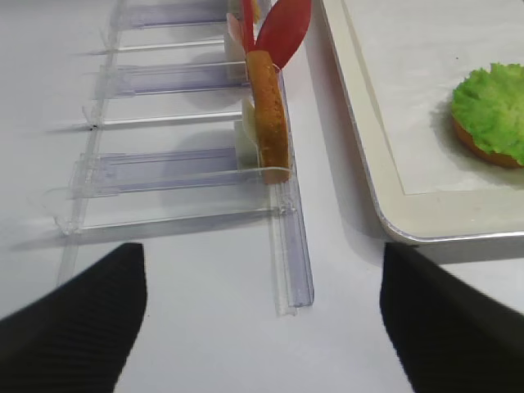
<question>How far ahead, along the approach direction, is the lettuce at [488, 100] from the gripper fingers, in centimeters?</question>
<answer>Roughly 24.7 cm</answer>
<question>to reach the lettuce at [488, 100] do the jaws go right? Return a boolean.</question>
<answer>True</answer>
